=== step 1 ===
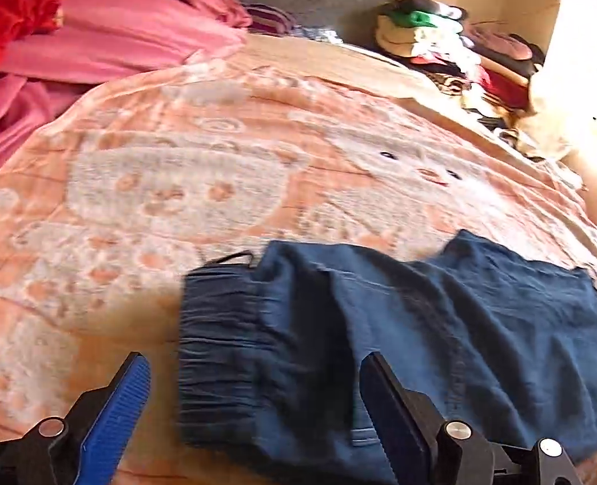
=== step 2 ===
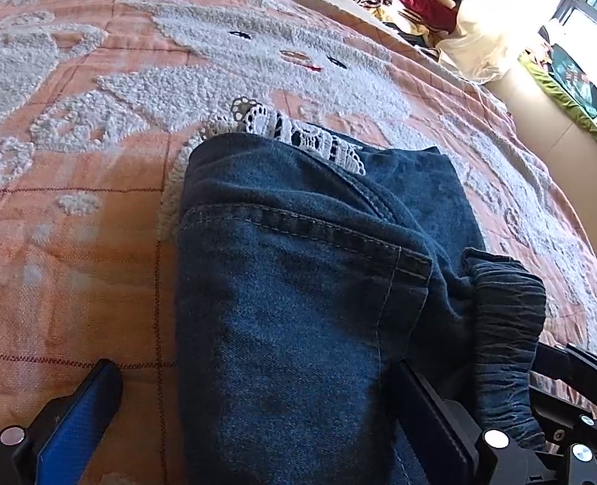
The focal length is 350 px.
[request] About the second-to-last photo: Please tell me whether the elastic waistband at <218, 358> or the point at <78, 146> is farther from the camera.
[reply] the point at <78, 146>
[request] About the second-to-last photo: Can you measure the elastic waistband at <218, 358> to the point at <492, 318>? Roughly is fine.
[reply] about 20 centimetres
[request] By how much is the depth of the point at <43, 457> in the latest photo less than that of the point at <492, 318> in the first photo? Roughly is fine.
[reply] 18 centimetres
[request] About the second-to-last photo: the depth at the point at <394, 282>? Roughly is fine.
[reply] about 25 centimetres
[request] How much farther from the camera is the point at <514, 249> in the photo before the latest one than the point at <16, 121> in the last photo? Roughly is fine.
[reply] 24 centimetres
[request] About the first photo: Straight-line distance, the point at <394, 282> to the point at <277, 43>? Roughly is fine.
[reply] about 139 centimetres
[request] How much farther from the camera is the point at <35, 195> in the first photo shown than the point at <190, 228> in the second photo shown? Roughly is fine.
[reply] 15 centimetres
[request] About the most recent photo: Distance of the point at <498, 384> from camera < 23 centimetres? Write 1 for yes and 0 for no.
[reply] 1
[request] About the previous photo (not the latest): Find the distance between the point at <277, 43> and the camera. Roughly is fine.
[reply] about 132 centimetres
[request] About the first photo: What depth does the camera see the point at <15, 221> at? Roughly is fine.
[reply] about 23 centimetres
